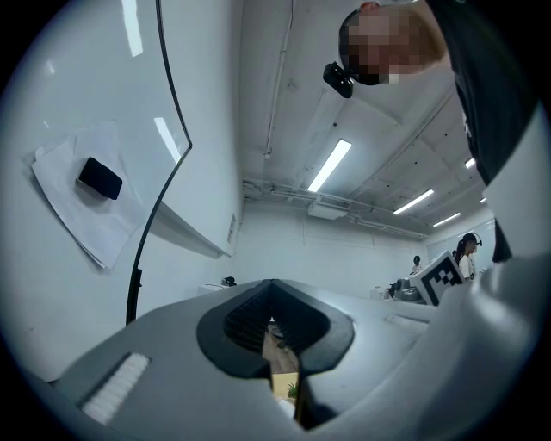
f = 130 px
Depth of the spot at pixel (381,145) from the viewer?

I'd estimate 1.97 m.

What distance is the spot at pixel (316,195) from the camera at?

Estimated at 3.19 m.

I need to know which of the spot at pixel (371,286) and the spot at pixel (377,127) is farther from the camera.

The spot at pixel (371,286) is more distant.

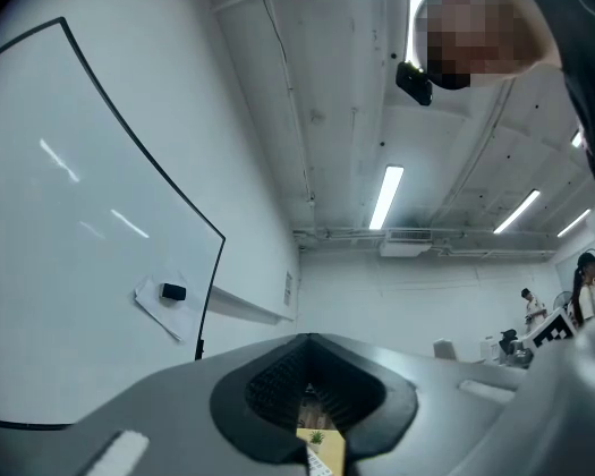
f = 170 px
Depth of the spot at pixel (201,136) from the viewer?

I'd estimate 0.98 m.

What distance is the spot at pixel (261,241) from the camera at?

Estimated at 1.95 m.

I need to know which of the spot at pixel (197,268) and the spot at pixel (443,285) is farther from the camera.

The spot at pixel (443,285) is more distant.

